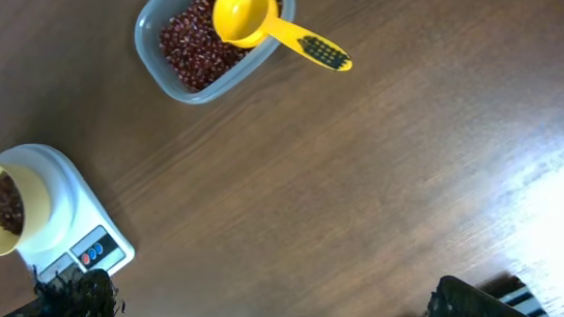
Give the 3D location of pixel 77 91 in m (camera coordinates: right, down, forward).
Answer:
(-0.280, -0.092, 0.455)

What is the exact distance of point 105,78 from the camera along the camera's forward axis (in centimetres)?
44.4

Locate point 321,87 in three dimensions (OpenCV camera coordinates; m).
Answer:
(0.045, -0.080, 0.383)

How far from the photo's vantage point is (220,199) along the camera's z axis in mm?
421

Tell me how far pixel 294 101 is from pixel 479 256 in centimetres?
26.4

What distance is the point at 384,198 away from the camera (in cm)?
37.8

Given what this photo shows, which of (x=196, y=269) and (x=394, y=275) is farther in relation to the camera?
(x=196, y=269)

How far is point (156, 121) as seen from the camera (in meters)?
0.432

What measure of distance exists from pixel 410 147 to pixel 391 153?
20 mm

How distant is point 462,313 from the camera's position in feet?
0.265

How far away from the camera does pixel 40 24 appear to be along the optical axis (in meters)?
0.460

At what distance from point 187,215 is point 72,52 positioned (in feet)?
0.896

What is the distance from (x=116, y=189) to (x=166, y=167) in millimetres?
84

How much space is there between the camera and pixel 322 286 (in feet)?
1.315

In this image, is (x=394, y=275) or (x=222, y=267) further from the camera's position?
(x=222, y=267)

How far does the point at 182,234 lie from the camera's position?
1.431ft

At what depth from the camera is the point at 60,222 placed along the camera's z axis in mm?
432

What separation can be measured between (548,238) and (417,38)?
247mm

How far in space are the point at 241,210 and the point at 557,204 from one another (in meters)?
0.338

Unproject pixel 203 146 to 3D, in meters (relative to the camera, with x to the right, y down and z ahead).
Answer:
(-0.098, -0.015, 0.420)
